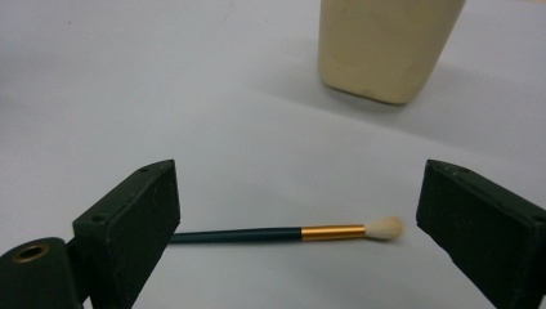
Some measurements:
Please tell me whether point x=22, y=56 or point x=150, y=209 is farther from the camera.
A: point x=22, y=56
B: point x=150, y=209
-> A: point x=22, y=56
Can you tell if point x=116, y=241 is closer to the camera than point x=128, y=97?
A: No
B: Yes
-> B: Yes
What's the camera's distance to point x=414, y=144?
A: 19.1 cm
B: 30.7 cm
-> A: 19.1 cm
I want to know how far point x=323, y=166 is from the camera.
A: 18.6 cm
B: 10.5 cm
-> A: 18.6 cm
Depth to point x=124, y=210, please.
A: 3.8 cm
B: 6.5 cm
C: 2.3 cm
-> B: 6.5 cm
